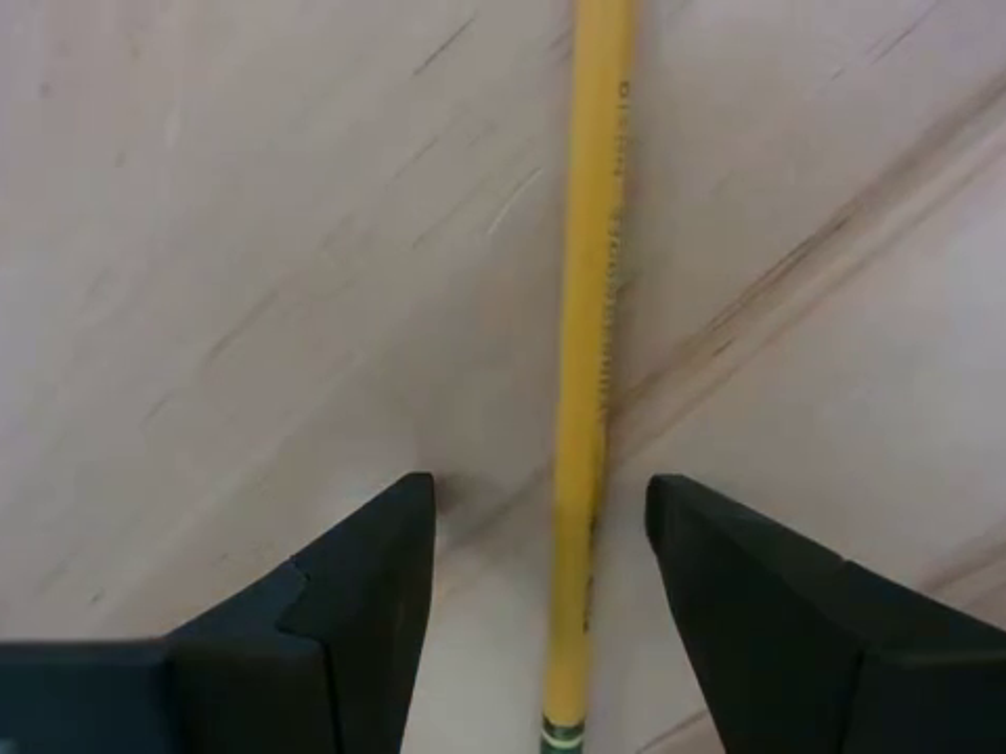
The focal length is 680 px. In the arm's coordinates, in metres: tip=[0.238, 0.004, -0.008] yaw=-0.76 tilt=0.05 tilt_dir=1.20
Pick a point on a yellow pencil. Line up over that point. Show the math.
Yellow pencil: pixel (585, 398)
Going straight down, the gripper lands at: (548, 502)
Gap right in the image: about 0.004 m
Gap up in the image: about 0.020 m
Image right, in the arm's axes = (cos(yaw), sin(yaw)) = (cos(-0.76), sin(-0.76)) = (0.725, -0.689)
Image up, in the arm's axes = (-sin(yaw), cos(yaw)) = (0.689, 0.725)
Move = gap right * image right + gap up * image up = 0.004 * (0.725, -0.689) + 0.020 * (0.689, 0.725) = (0.017, 0.012) m
Goal = tip + move = (0.238, 0.004) + (0.017, 0.012) = (0.255, 0.016) m
Length of the move = sqrt(0.017^2 + 0.012^2) = 0.021 m
Lined up before moving (within 0.02 m)? 0.021 >= 0.02, so no
